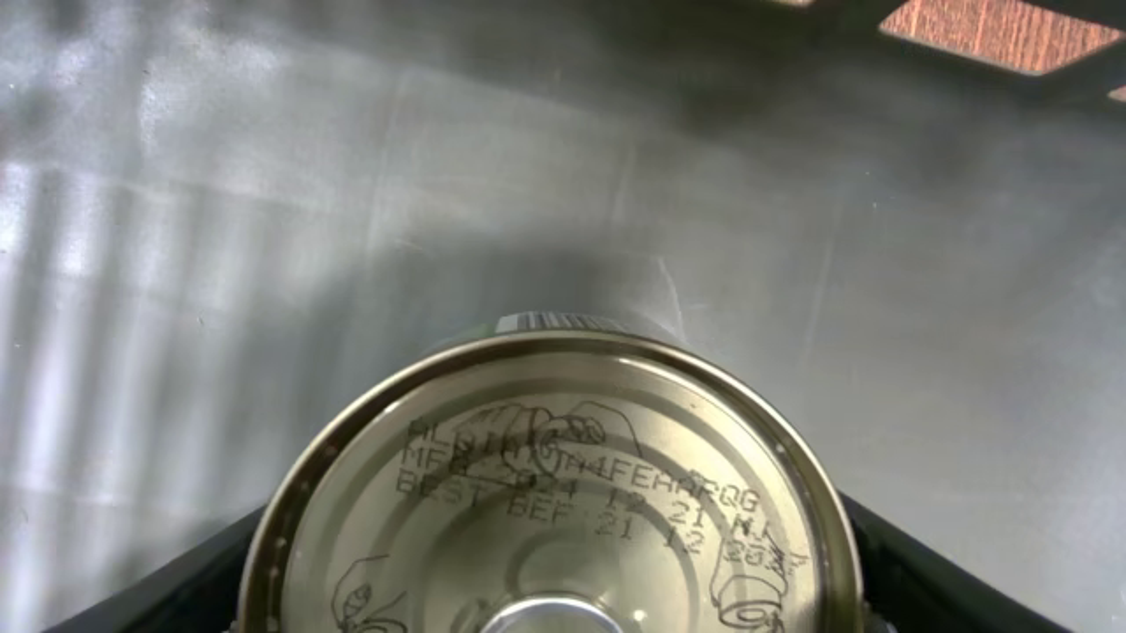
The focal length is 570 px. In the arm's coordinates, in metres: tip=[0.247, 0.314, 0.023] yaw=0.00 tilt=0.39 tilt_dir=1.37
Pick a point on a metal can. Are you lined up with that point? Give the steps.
Metal can: pixel (555, 493)
Where the gripper would land: (558, 519)
Gap right in the picture: about -0.002 m
Gap up in the picture: about 0.014 m
Picture right, in the arm's axes = (cos(yaw), sin(yaw)) = (cos(0.00), sin(0.00)) = (1.000, 0.000)
Picture up, in the arm's axes = (-sin(yaw), cos(yaw)) = (0.000, 1.000)
Move = gap right * picture right + gap up * picture up = -0.002 * (1.000, 0.000) + 0.014 * (0.000, 1.000) = (-0.002, 0.014) m
Goal = tip + move = (0.247, 0.314) + (-0.002, 0.014) = (0.245, 0.328) m
Distance to move = sqrt((-0.002)^2 + 0.014^2) = 0.014 m
Lined up (within 0.02 m)? 0.014 < 0.02, so yes
